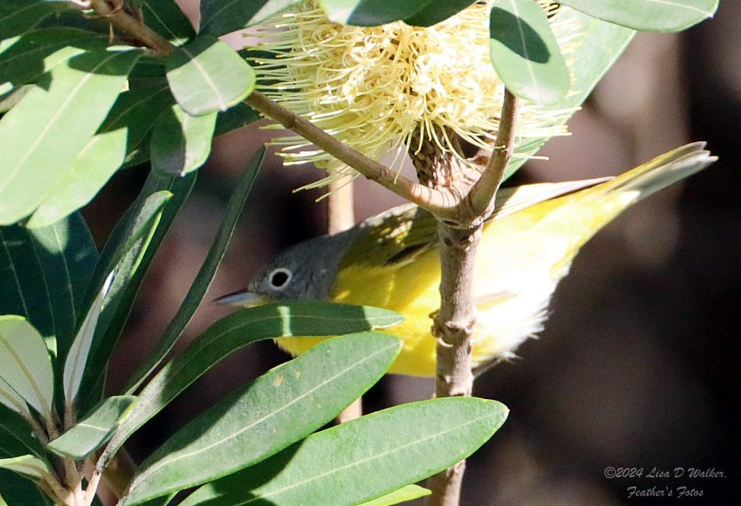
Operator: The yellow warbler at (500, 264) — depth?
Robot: approx. 26.9 cm
